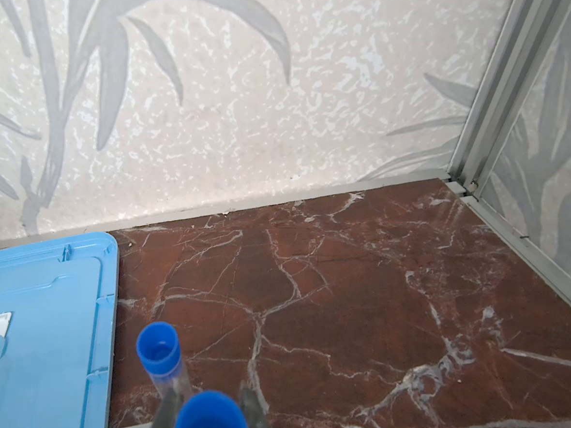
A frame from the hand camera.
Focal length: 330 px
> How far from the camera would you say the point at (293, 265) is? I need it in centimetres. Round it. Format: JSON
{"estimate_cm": 36}
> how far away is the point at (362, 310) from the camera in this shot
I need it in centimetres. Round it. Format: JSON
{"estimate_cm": 33}
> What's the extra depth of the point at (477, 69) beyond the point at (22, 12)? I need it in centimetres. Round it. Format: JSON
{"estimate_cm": 18}
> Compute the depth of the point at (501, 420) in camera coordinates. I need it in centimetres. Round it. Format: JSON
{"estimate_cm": 27}
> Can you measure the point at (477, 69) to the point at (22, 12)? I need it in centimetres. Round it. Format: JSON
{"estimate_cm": 50}
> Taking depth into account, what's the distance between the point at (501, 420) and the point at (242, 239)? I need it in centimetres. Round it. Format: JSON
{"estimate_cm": 25}
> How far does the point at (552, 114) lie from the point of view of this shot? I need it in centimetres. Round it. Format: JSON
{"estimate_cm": 42}
